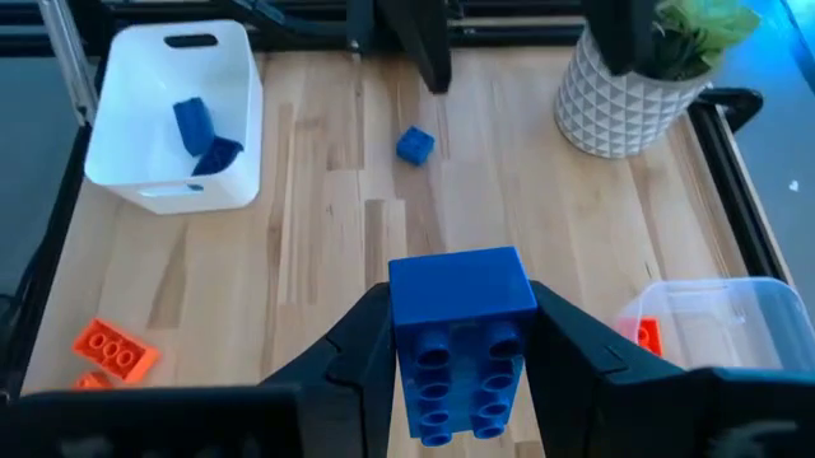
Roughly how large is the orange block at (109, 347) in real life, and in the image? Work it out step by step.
Real span ≈ 7.1 cm
Edges: (82, 332), (148, 370)
Span in pixels = √((148 - 82)² + (370 - 332)²) = 76 px
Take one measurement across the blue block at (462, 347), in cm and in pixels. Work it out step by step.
Real span ≈ 2.9 cm
Edges: (397, 355), (523, 340)
Span in pixels = √((523 - 397)² + (355 - 340)²) = 127 px
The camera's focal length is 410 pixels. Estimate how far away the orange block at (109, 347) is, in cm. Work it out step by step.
Depth = focal length · real span / span in pixels = 410 · 7.1 / 76 = 38.3 cm
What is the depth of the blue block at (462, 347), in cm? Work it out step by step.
Depth = focal length · real span / span in pixels = 410 · 2.9 / 127 = 9.4 cm
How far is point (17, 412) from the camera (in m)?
0.04
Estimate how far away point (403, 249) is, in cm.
44.6
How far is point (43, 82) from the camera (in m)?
0.52
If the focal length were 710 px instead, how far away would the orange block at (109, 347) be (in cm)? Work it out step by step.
Depth = focal length · real span / span in pixels = 710 · 7.1 / 76 = 66.3 cm
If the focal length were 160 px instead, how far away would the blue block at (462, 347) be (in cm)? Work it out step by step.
Depth = focal length · real span / span in pixels = 160 · 2.9 / 127 = 3.7 cm
